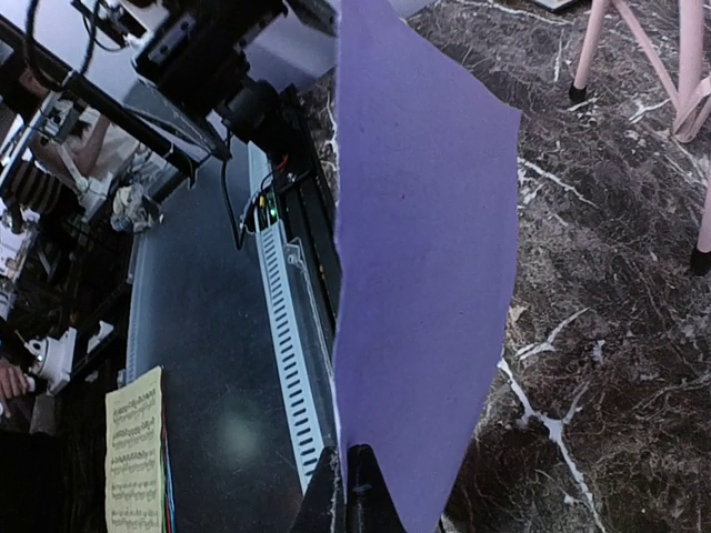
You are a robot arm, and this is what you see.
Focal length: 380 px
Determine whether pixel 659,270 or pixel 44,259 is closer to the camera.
pixel 659,270
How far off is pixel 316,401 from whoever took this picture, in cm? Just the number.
36.9
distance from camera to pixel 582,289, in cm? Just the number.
27.4
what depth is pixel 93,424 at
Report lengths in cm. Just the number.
64.6
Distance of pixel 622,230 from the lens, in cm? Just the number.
27.0
